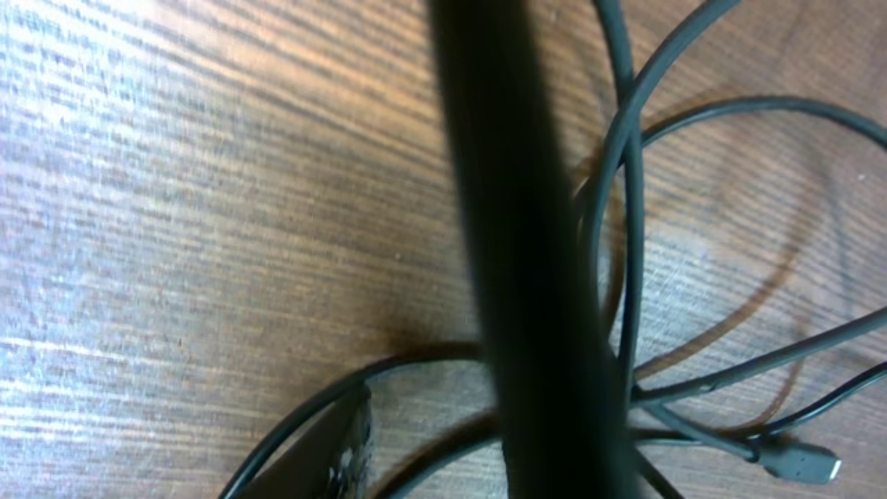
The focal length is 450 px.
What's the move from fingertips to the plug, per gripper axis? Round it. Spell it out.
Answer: right twelve centimetres; down six centimetres; forward three centimetres
